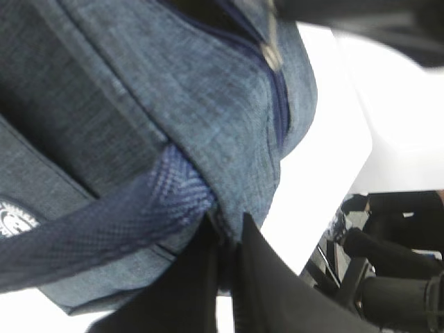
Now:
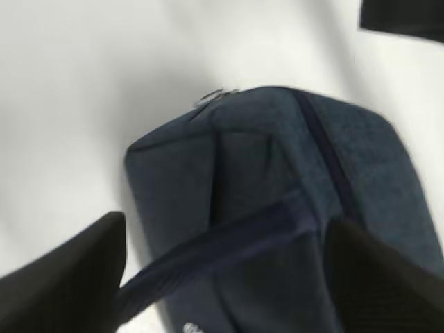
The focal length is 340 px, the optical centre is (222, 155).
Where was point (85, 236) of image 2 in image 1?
on the gripper
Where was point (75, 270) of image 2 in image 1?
on the gripper
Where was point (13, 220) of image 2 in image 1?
out of view
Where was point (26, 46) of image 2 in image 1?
out of view
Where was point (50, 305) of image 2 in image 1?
on the gripper
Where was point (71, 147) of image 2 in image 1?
out of view
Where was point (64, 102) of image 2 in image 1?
out of view
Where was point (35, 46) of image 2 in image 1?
out of view
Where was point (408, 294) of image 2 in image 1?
on the gripper
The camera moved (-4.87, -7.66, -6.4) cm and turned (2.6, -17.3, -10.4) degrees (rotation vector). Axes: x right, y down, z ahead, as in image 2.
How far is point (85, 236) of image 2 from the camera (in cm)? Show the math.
Match in image 1: it moves with the camera, so can't triangulate
Estimated depth ≈ 9.6 cm
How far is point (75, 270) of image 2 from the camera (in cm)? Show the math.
Match in image 1: it moves with the camera, so can't triangulate
Estimated depth ≈ 8.2 cm
